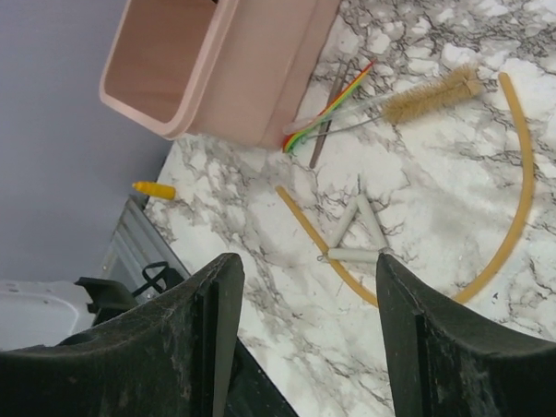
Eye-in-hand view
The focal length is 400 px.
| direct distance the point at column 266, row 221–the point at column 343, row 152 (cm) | 13 |
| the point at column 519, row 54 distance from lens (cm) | 30 |
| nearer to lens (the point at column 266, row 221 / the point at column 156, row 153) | point at column 266, row 221 |
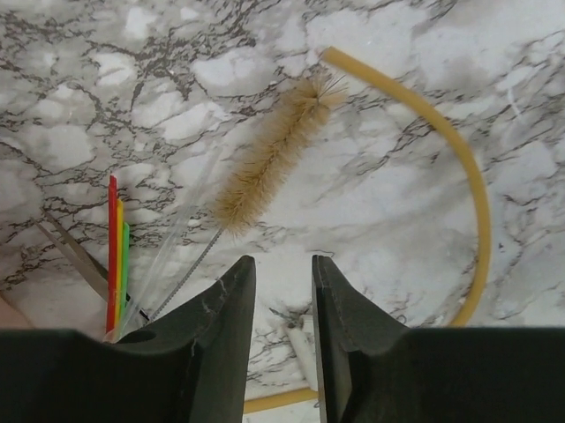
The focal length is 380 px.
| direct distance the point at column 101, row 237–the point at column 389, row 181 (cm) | 16 |
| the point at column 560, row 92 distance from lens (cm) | 22 |
